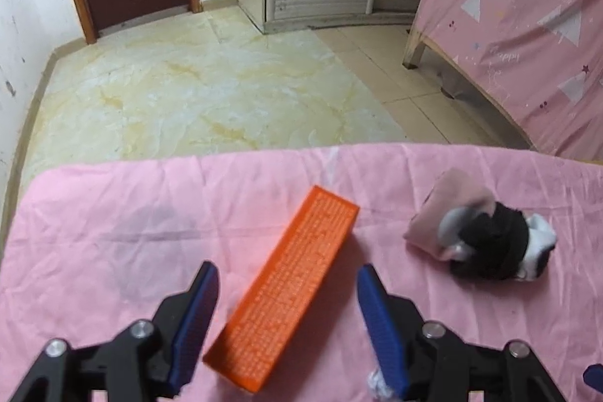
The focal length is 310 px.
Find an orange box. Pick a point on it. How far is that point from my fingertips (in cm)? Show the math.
Where the fingertips would meet: pixel (286, 279), depth ≈ 13.1 cm
Orange box: pixel (256, 334), depth ≈ 10.4 cm
Ahead = object depth - fingertip depth = 10.4 - 13.1 = -2.7 cm
Right of the fingertips ≈ -1.1 cm
Down from the fingertips ≈ 1.5 cm
Distance = √(ahead² + right² + down²) = √((-2.7)² + (-1.1)² + 1.5²) = 3.3 cm
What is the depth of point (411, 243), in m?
0.15
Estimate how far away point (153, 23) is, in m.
1.83
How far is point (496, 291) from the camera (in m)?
0.14
